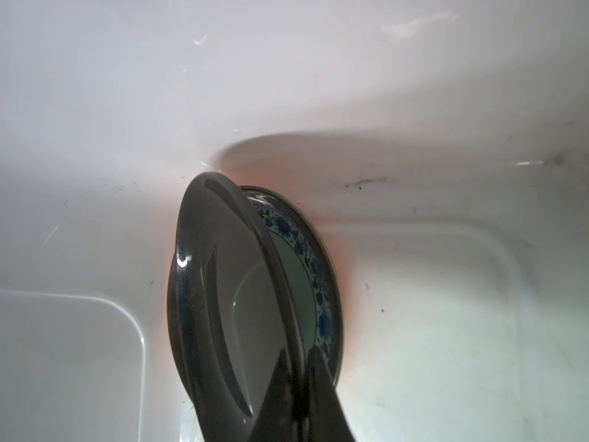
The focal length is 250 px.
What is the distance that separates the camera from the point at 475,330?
4.48 inches

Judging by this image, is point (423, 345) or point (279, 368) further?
point (423, 345)

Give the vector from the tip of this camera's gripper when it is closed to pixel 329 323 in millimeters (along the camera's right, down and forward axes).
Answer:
(18, 3, 40)

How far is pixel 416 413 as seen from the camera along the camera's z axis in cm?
12.5

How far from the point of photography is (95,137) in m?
0.14

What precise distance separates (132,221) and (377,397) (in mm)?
195

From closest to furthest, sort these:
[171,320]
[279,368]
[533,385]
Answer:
1. [279,368]
2. [533,385]
3. [171,320]

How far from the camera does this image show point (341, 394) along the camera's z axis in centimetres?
14.7

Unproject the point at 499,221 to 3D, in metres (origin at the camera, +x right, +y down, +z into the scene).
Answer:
(0.093, 0.000, 0.110)

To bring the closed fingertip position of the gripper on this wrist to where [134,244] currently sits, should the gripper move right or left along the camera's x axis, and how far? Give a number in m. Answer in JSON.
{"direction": "left", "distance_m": 0.121}

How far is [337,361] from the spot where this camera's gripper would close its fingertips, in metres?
0.05

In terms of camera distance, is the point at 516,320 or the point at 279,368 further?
the point at 516,320

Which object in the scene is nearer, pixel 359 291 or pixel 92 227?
pixel 359 291

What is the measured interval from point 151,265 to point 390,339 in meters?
0.18

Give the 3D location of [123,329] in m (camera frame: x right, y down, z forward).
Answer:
(-0.126, 0.074, 0.187)

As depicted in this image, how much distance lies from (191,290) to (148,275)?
6.0 centimetres

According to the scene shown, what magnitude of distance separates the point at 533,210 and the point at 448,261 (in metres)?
0.04

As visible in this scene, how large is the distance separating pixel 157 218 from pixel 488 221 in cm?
21.6

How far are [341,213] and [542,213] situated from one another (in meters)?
0.09

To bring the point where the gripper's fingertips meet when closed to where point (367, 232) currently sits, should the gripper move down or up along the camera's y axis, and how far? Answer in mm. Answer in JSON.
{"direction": "up", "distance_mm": 43}

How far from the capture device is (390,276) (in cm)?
13.5

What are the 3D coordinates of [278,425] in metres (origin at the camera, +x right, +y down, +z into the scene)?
(-0.004, 0.047, 0.061)

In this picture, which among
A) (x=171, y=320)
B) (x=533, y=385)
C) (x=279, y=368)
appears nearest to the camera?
(x=279, y=368)

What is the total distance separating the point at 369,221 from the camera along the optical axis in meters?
0.14

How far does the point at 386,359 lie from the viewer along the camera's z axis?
0.14 m

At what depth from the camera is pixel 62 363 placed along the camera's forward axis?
159 millimetres

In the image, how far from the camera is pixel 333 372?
13.7 centimetres
